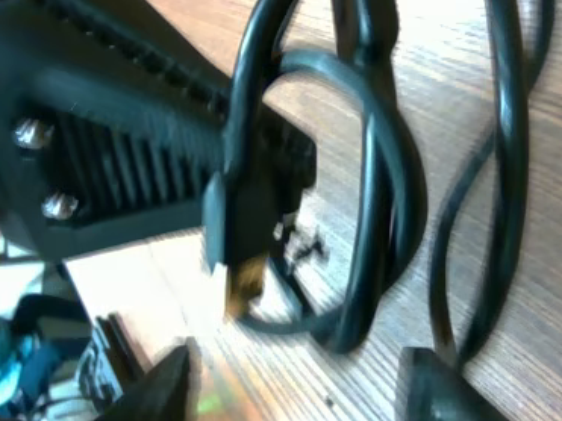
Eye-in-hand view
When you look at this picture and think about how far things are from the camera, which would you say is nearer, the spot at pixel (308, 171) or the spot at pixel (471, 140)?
The spot at pixel (308, 171).

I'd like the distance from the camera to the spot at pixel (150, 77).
10.7 centimeters.

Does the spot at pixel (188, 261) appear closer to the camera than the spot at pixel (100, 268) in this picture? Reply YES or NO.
YES.

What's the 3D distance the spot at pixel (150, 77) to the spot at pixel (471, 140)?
13.7 centimeters.

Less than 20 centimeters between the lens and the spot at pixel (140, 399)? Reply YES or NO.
YES.

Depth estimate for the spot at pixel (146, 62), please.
11.0 centimeters.

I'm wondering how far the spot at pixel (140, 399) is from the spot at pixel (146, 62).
7.1 centimeters.

